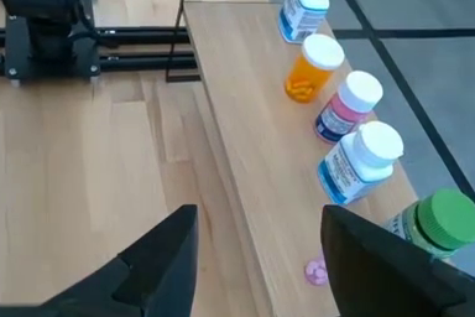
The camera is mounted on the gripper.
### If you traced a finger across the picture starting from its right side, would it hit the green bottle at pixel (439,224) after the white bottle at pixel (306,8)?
no

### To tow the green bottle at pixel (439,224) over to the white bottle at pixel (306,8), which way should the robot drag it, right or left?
left

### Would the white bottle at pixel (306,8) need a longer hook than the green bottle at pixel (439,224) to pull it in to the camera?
yes

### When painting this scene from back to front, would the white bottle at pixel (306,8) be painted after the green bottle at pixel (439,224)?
no

